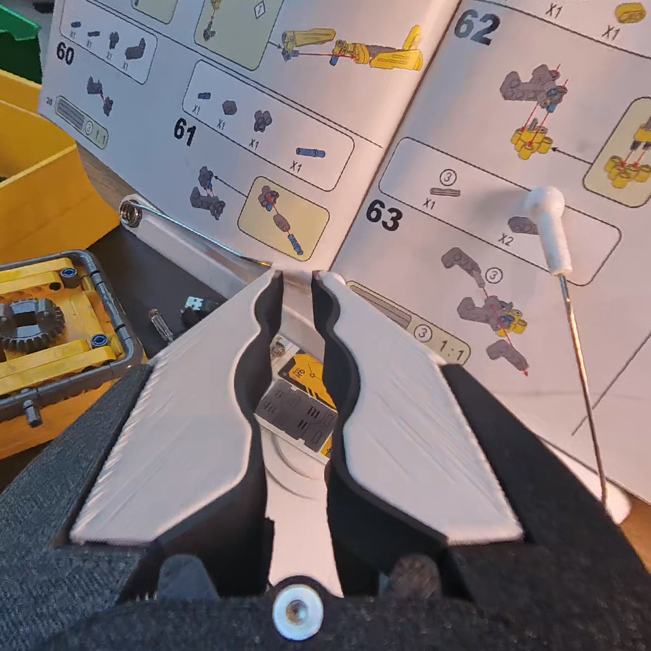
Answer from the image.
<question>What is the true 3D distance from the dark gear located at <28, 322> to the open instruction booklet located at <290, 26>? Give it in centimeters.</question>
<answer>16.5 centimeters or so.</answer>
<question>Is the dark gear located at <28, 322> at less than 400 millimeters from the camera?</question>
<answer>Yes</answer>
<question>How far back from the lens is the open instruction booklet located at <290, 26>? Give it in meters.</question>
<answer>Estimated at 0.138 meters.</answer>
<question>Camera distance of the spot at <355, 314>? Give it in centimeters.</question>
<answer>Around 11.3 centimeters.</answer>
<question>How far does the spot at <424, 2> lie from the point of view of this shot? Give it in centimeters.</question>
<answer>About 13.0 centimeters from the camera.</answer>
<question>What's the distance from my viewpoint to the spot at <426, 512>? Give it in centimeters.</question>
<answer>I'd say 6.8 centimeters.</answer>
